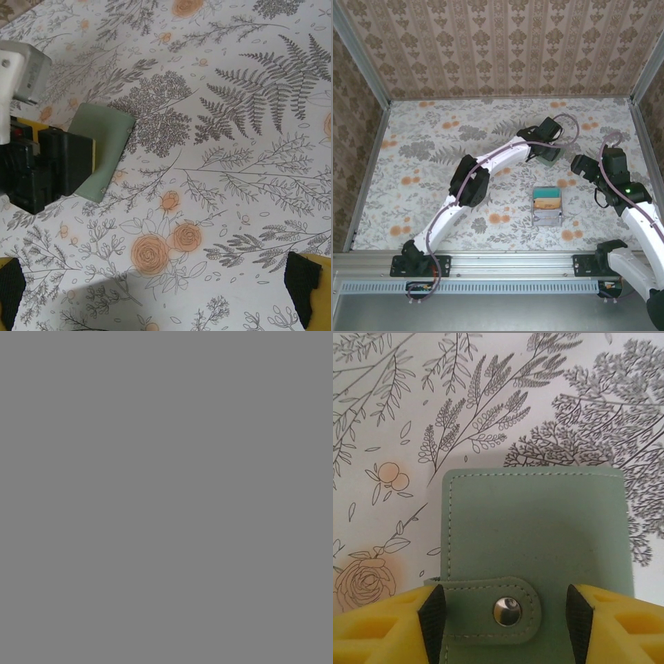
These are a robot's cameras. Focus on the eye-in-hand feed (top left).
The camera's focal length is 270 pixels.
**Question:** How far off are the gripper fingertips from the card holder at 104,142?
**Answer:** 0.224 meters

